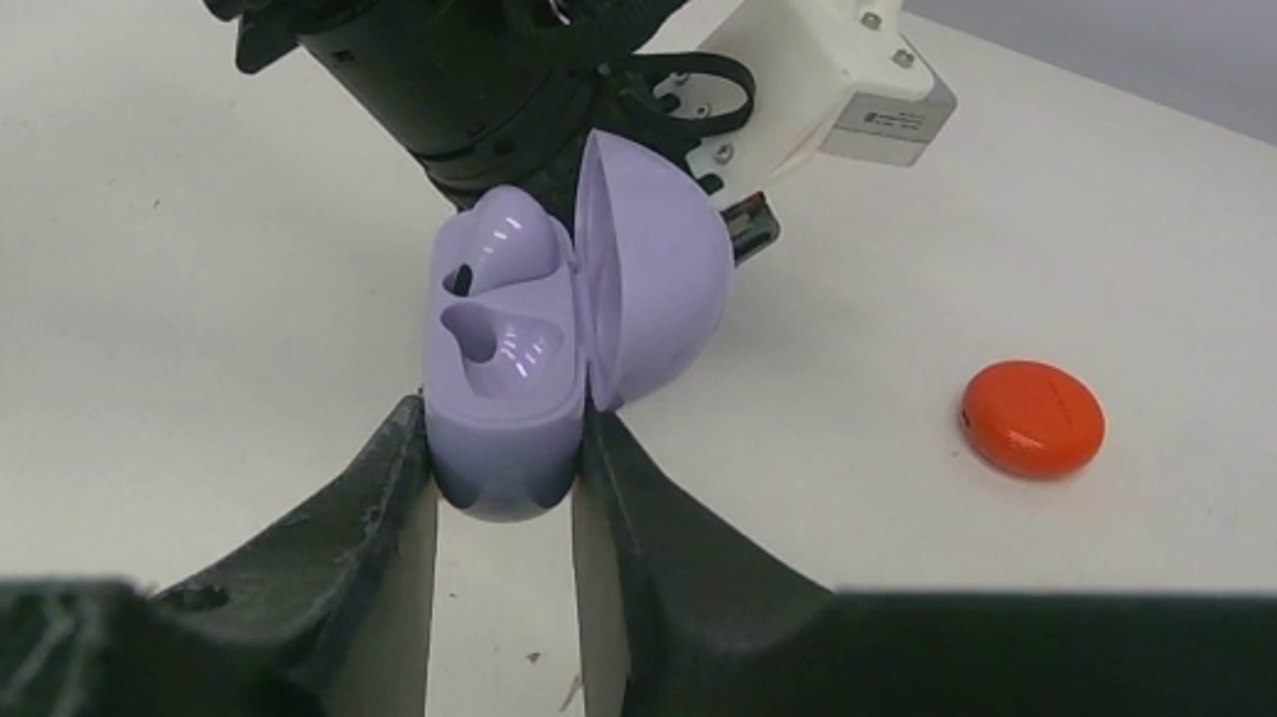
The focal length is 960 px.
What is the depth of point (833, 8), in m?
0.268
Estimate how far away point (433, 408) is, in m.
0.114
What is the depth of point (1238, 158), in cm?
48.8
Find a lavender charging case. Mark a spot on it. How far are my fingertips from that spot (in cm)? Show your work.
Where the fingertips would meet: at (507, 419), depth ~ 14.9 cm
Lavender charging case: at (548, 322), depth ~ 11.9 cm
Ahead = object depth - fingertip depth = 11.9 - 14.9 = -3.0 cm
Right of the fingertips ~ 0.5 cm
Down from the fingertips ~ -1.6 cm
Straight-line distance = sqrt(ahead**2 + right**2 + down**2) = sqrt((-3.0)**2 + 0.5**2 + (-1.6)**2) = 3.4 cm
